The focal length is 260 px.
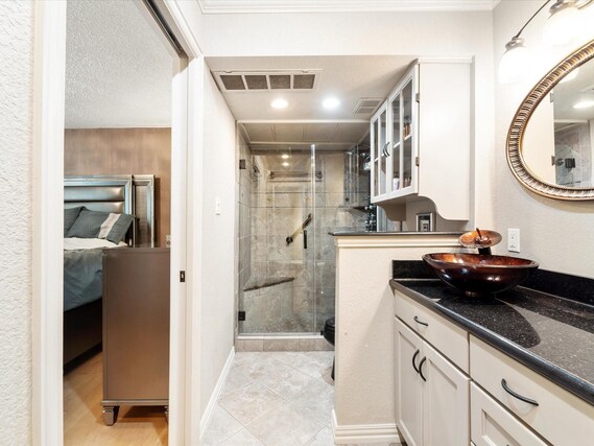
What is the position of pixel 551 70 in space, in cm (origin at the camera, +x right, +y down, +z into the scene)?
(115, -69, 126)

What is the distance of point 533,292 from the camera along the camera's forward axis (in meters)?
1.29

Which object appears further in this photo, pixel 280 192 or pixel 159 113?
pixel 280 192

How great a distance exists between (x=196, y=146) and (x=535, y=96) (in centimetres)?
170

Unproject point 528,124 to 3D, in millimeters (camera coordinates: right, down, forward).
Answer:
(1164, -495, 1390)

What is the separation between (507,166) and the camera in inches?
58.7

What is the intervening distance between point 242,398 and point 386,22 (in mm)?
2593

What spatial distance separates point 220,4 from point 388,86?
1.20 m

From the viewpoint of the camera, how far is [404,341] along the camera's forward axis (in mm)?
1385

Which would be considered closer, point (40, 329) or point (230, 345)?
point (40, 329)

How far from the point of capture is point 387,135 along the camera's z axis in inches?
81.1

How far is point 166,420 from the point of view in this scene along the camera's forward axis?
162 centimetres

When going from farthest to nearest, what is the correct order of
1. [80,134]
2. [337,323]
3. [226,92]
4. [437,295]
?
[80,134] > [226,92] > [337,323] > [437,295]

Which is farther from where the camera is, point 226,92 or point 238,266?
point 238,266

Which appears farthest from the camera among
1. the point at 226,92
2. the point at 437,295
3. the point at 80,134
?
the point at 80,134

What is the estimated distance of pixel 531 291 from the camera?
130 centimetres

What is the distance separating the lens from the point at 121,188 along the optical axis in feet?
9.92

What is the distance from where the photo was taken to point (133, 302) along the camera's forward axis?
5.05ft

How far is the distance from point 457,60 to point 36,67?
6.45 feet

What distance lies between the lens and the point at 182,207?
1.38 metres

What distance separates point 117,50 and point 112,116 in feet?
4.29

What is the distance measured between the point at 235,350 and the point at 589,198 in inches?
102

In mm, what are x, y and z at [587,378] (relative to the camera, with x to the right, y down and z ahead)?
(613, 330, 590)
